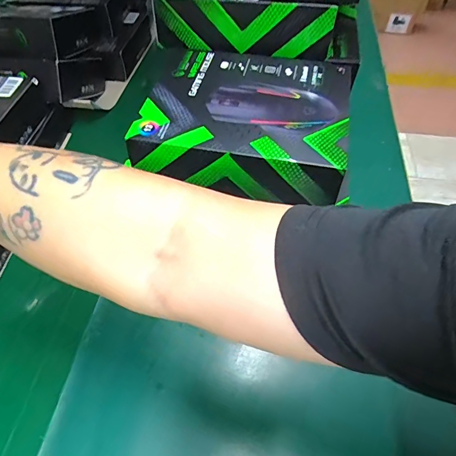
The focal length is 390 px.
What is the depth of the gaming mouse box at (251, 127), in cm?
37.1
